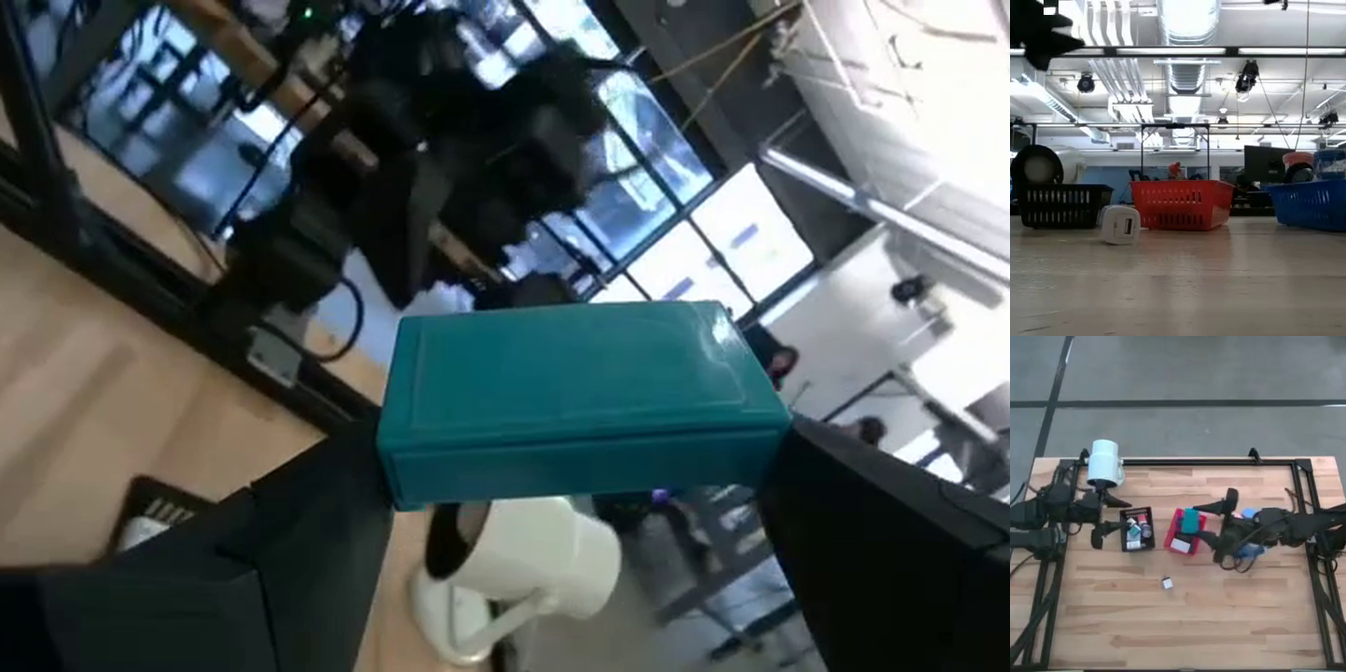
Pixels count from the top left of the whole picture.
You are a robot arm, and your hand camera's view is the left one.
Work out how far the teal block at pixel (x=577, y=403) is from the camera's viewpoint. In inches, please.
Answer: I'd say 3.8 in.
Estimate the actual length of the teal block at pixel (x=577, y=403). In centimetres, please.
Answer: It measures roughly 6.2 cm.
